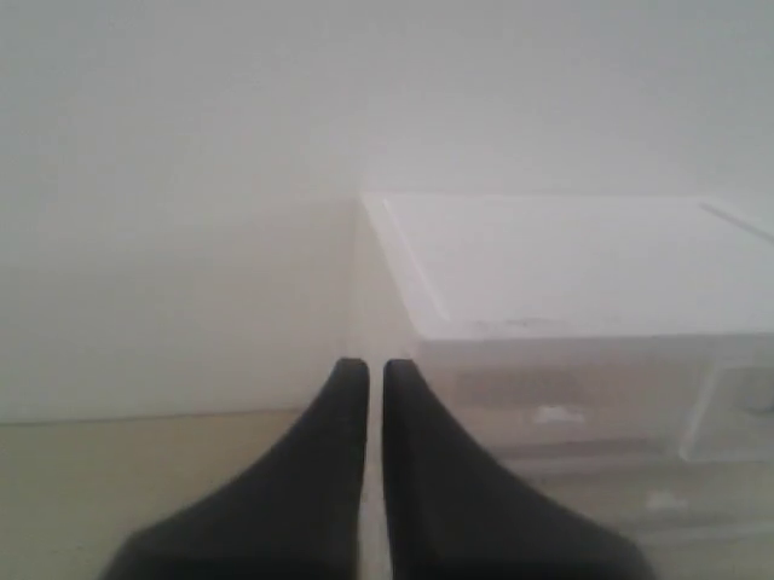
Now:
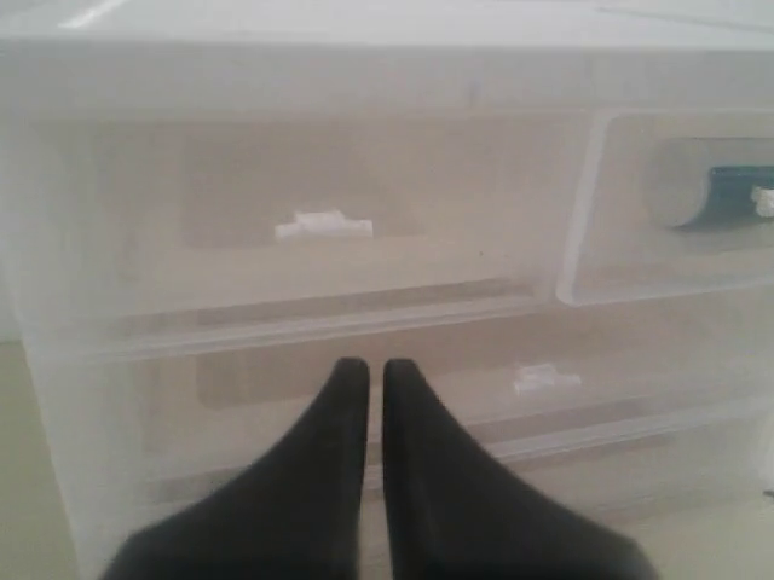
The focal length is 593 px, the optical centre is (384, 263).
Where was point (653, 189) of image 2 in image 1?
[744, 400]
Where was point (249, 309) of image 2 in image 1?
[504, 452]
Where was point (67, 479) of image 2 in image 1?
hidden
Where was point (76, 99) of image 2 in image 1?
[472, 369]
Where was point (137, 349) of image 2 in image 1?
hidden
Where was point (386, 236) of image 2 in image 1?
[584, 417]
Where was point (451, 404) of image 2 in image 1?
[605, 512]
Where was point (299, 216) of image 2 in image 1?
[542, 408]
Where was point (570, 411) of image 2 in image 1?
[678, 523]
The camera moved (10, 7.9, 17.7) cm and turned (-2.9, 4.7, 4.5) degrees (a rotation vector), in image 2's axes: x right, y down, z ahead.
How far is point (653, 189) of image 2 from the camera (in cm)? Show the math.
In image 1: (744, 400)
Lens distortion: small
With the camera's turn undone = (744, 400) rotated by (2.9, -4.7, -4.5) degrees = (685, 338)
Parallax in y = 338 - 189 = 149 px
Pixels from centre = 338 - 263 = 75 px
Depth = (focal length · move down - pixels from centre · move ahead) / parallax = (593 · 7.9 - 75 · 17.7) / 149 = (4684.7 - 1327.5) / 149 = 3357.2 / 149 = 22.5 cm
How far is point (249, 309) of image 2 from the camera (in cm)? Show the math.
In image 1: (504, 452)
Lens distortion: small
With the camera's turn undone = (504, 452) rotated by (2.9, -4.7, -4.5) degrees = (466, 409)
Parallax in x = 466 - 249 = 217 px
Pixels from centre = 466 - 384 = 82 px
Depth = (focal length · move right - pixels from centre · move ahead) / parallax = (593 · 10 - 82 · 17.7) / 217 = (5930 - 1451.4) / 217 = 4478.6 / 217 = 20.6 cm
